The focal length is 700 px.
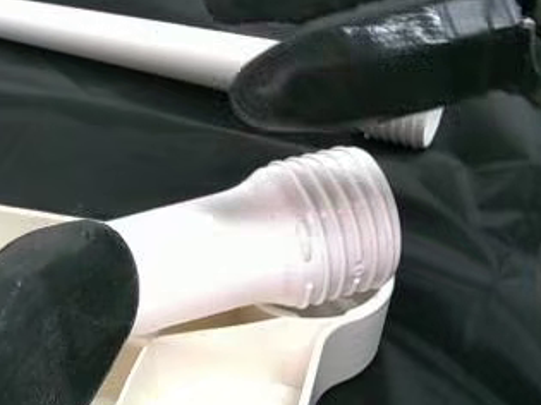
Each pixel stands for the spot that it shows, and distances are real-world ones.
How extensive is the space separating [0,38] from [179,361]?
0.308 m

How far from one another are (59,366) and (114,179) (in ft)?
0.834

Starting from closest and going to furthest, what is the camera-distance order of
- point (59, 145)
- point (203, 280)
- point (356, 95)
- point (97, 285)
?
point (97, 285) → point (356, 95) → point (203, 280) → point (59, 145)

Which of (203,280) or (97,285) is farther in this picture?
(203,280)

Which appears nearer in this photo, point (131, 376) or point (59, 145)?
point (131, 376)

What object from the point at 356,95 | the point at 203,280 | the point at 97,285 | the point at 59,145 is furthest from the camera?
the point at 59,145

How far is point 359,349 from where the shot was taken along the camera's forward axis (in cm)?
22.3

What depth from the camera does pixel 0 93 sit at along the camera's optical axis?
0.373 meters

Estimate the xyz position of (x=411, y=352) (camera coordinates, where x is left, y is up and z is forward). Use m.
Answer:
(-0.048, -0.051, 0.238)

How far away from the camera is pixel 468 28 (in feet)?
0.493

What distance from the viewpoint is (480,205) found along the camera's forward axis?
30.9 centimetres

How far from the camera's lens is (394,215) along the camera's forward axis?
22.7 cm

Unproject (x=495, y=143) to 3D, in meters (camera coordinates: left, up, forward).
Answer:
(-0.113, 0.030, 0.349)

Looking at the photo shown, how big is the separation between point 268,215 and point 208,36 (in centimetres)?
19.3

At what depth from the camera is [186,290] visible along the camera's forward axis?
0.682 ft

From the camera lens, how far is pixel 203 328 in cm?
22.2

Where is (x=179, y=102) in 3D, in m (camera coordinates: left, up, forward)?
(0.049, 0.054, 0.381)

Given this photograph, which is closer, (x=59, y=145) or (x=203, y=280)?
(x=203, y=280)

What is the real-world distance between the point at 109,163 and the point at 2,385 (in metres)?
0.274

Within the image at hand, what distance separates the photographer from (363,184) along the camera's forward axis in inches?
8.92

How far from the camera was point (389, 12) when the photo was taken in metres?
0.149

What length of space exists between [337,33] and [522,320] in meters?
0.152
